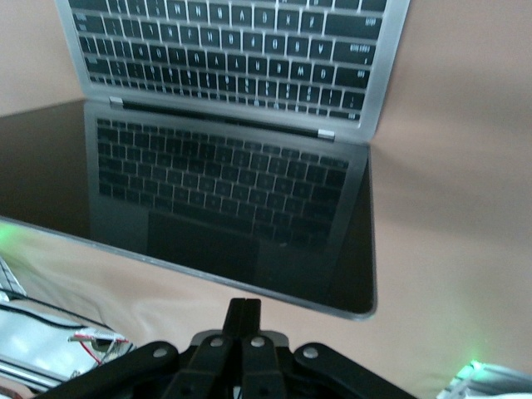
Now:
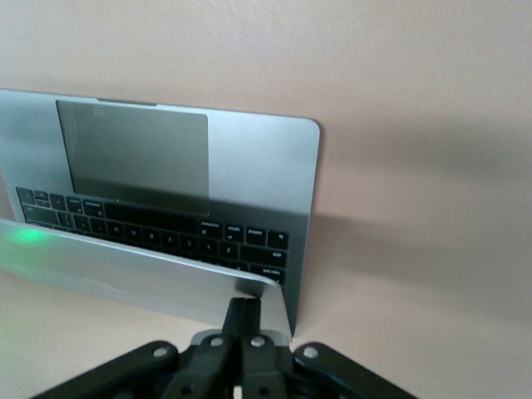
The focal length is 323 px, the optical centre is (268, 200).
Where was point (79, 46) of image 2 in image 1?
out of view
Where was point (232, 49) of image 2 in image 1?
out of view
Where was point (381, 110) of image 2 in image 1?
out of view
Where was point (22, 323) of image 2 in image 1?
hidden
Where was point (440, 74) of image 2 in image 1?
out of view
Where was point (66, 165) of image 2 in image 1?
out of view
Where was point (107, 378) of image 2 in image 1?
on the gripper
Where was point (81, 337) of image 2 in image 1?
hidden
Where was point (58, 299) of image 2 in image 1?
hidden
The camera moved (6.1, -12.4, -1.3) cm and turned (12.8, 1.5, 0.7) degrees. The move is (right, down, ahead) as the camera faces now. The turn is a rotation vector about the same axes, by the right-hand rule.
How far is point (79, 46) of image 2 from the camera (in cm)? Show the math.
In image 1: out of view, so can't triangulate
Estimated depth ≈ 25.1 cm
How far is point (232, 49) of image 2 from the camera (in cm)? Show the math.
In image 1: out of view, so can't triangulate
Estimated depth ≈ 22.7 cm
